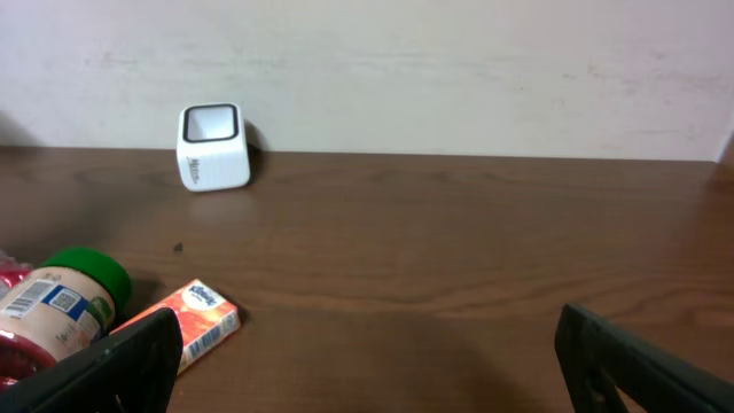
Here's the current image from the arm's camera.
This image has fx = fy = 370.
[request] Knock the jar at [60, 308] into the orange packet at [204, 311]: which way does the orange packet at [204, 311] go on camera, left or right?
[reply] right
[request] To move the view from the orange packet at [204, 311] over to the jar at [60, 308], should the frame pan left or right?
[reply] left
